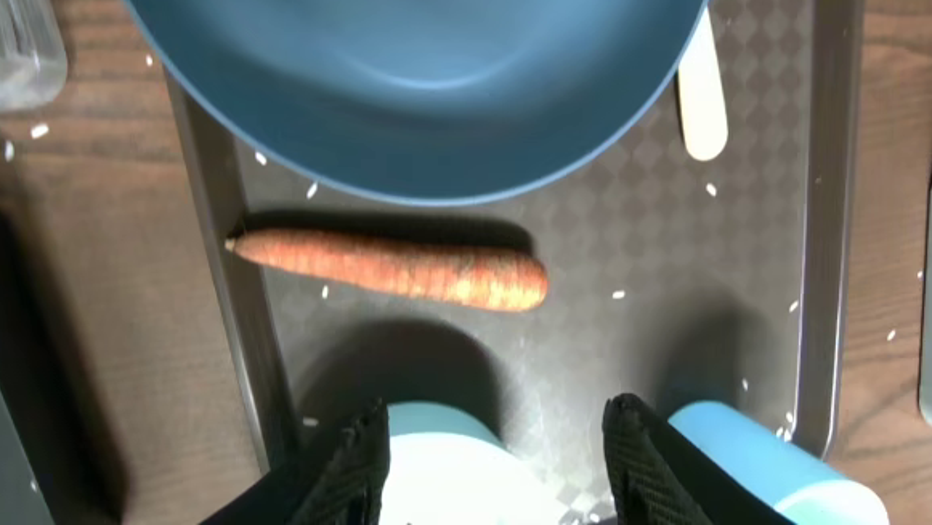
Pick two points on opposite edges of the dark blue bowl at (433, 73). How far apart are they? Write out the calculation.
Physical size ~ 16.4 cm
Edge pixels: (175, 76), (671, 76)
Apparent size = 671 - 175 = 496 px
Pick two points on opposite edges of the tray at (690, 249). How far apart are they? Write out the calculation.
Physical size ~ 31.6 cm
Edge pixels: (228, 336), (849, 188)
Apparent size = sqrt((849 - 228)**2 + (336 - 188)**2) = 638 px
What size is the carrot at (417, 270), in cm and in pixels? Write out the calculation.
Physical size ~ 12.8 cm
Edge pixels: (233, 252), (548, 284)
Apparent size = sqrt((548 - 233)**2 + (284 - 252)**2) = 317 px
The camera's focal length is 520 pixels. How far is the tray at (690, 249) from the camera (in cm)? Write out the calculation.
Depth = focal length * physical size / apparent size = 520 * 31.6 / 638 = 25.8 cm
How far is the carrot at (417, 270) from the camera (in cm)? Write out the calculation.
Depth = focal length * physical size / apparent size = 520 * 12.8 / 317 = 21.0 cm
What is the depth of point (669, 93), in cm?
24.2
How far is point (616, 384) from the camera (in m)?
0.271
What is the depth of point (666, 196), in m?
0.254
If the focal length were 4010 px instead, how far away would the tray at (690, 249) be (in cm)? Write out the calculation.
Depth = focal length * physical size / apparent size = 4010 * 31.6 / 638 = 198.6 cm
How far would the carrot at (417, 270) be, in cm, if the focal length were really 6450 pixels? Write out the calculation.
Depth = focal length * physical size / apparent size = 6450 * 12.8 / 317 = 260.4 cm
